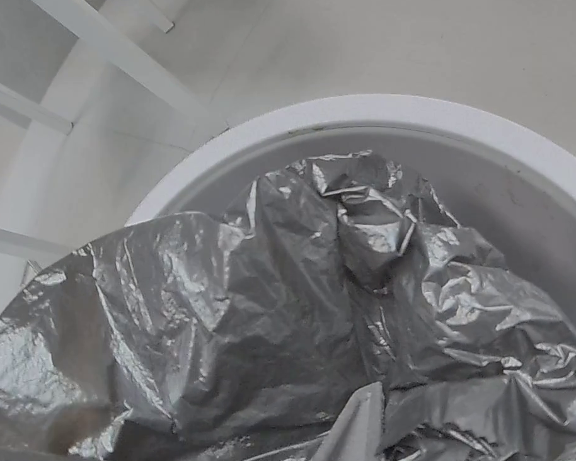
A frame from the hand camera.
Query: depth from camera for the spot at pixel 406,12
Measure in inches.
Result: 15.4 inches
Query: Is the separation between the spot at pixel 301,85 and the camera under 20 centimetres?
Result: no
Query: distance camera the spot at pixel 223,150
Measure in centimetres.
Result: 12.2 centimetres
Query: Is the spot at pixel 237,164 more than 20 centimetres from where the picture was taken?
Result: no
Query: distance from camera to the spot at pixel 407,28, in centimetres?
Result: 38.3 centimetres
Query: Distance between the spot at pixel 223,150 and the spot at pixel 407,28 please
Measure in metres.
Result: 0.404 metres
